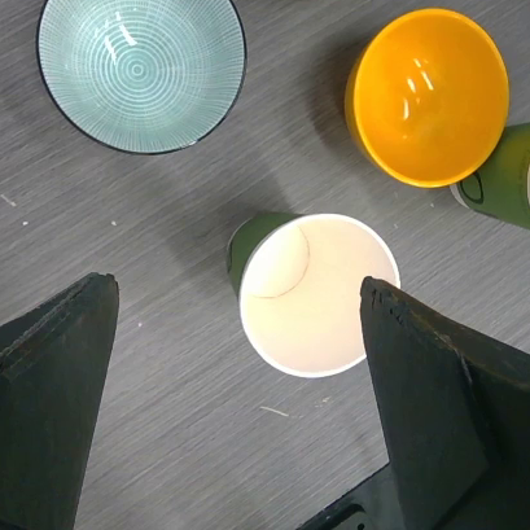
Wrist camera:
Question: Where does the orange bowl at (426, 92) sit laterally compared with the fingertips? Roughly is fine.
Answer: right 13 cm

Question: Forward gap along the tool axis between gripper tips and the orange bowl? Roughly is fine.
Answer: about 22 cm

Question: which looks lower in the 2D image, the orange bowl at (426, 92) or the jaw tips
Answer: the jaw tips

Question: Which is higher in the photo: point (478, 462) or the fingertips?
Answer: the fingertips

